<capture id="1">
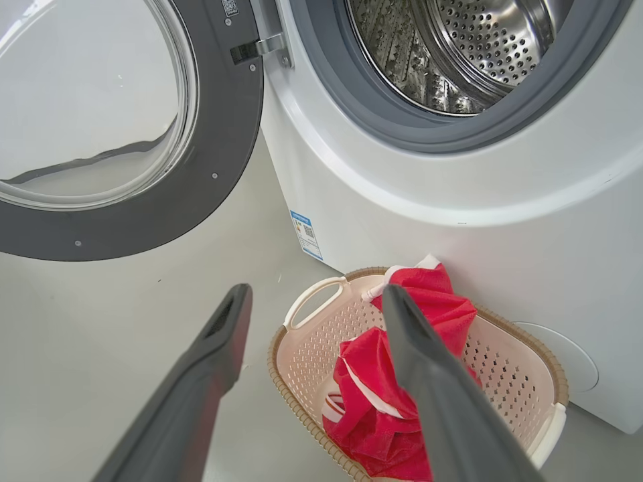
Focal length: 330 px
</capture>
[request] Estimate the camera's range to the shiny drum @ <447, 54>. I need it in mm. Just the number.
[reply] 613
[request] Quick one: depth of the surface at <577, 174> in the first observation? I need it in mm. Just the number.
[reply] 270
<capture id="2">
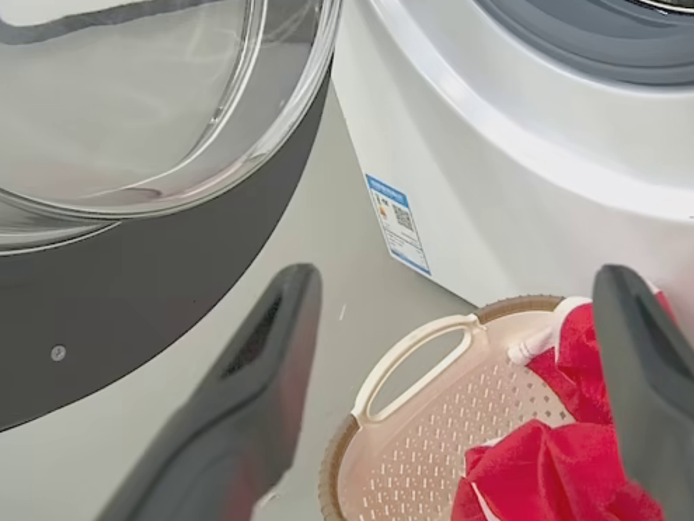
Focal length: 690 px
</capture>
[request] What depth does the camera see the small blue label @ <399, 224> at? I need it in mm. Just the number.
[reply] 712
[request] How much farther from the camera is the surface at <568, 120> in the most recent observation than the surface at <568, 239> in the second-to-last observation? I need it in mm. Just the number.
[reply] 149
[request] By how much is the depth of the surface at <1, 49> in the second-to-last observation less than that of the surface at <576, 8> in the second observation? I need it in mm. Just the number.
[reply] 128
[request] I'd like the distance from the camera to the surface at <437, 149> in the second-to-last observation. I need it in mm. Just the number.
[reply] 361
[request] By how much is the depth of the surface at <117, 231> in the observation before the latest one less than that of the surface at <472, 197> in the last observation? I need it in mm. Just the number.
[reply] 121
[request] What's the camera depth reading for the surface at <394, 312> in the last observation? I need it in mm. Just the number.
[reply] 743
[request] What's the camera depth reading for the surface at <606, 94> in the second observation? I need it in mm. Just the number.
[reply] 403
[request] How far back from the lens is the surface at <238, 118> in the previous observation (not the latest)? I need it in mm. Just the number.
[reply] 446
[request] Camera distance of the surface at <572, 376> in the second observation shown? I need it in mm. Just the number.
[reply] 416
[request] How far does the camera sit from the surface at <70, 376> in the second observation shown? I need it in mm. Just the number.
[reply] 359
